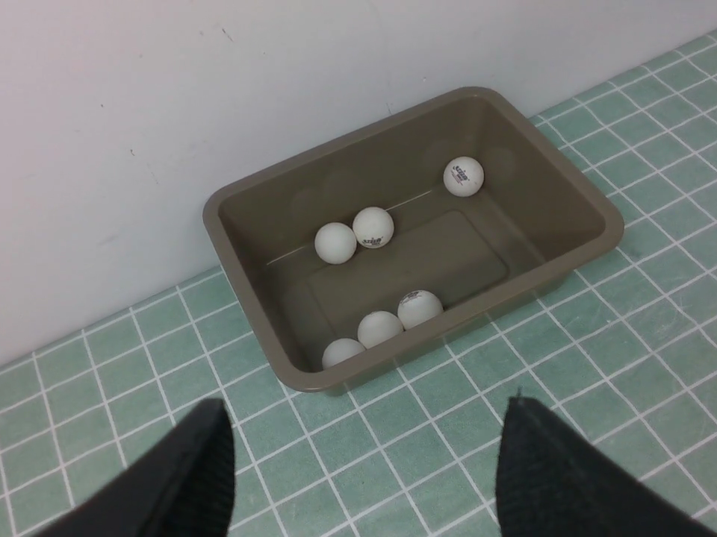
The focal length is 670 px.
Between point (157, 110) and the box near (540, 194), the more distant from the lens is the box near (540, 194).
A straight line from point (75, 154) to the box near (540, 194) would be 15.6 inches long.
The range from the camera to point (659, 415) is 21.3 inches.
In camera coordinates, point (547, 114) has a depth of 30.1 inches.
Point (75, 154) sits 20.4 inches from the camera.
